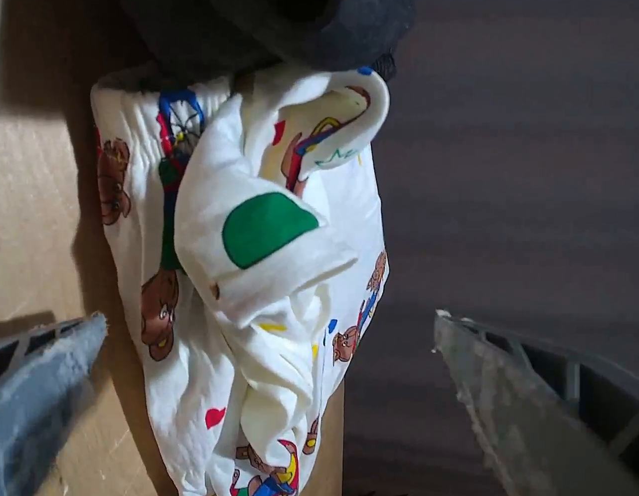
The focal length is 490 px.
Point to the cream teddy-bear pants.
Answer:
(260, 320)

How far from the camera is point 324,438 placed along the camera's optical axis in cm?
47.5

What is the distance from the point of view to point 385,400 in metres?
1.137

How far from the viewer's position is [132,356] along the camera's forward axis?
0.540ft

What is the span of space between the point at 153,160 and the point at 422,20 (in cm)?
85.4

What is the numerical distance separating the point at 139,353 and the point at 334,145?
0.089 m

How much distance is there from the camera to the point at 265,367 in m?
0.159

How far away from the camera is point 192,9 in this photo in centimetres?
8.5

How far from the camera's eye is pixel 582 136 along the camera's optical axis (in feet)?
2.793

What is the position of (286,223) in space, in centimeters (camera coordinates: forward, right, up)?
(11.9, -0.8, 0.6)

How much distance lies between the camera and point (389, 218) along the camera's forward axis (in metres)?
0.989

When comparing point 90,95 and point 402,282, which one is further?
point 402,282

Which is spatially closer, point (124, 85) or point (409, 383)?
point (124, 85)

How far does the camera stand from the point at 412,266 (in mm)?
1010

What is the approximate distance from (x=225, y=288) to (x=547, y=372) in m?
0.071

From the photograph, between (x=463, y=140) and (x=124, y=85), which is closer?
(x=124, y=85)

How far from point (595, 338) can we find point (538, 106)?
0.468m

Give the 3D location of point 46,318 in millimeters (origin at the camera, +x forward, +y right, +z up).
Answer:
(125, -73, -20)
